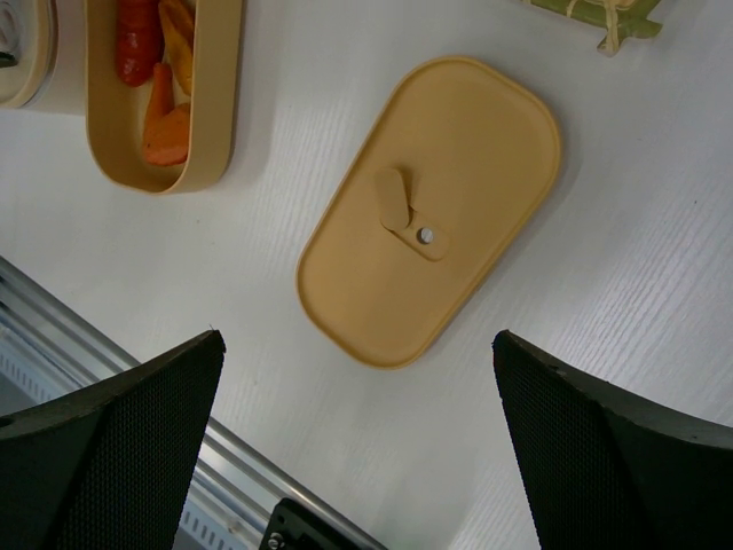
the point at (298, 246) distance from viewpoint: 31.0 cm
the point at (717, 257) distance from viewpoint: 20.9 cm
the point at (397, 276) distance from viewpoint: 27.6 cm
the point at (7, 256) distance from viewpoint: 46.9 cm
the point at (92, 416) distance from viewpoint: 7.9 cm
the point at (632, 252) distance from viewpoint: 22.4 cm
